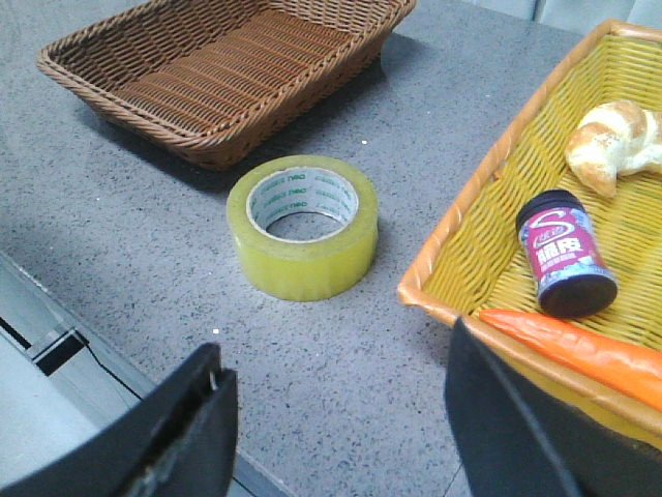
Question: If a vertical line is drawn on the image halfway between the croissant and the tape, is the tape to its left or right?
Answer: left

Question: Pushing it toward the image centre, which direction does the carrot go: left or right?
Answer: left

Question: If the tape were in the middle of the frame, which direction, left or right, would the camera turn to put the croissant there instead?
Answer: right

